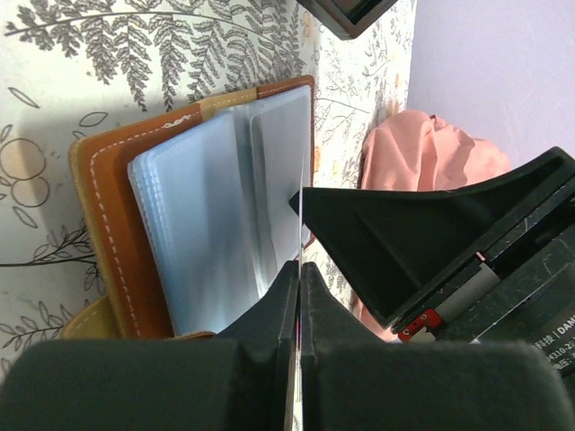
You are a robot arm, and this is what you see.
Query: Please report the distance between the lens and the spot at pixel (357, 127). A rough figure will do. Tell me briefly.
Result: Approximately 34 cm.
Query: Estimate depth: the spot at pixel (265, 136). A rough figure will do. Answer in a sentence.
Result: It's 17 cm away.
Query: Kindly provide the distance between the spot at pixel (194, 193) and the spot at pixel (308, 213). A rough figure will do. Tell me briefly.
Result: Approximately 9 cm.
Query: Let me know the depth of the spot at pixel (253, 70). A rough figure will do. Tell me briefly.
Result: 18 cm, roughly.
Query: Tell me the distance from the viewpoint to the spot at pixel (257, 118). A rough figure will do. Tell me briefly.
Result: Maybe 16 cm.
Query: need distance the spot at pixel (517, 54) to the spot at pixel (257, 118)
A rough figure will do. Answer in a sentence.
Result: They're about 53 cm apart.
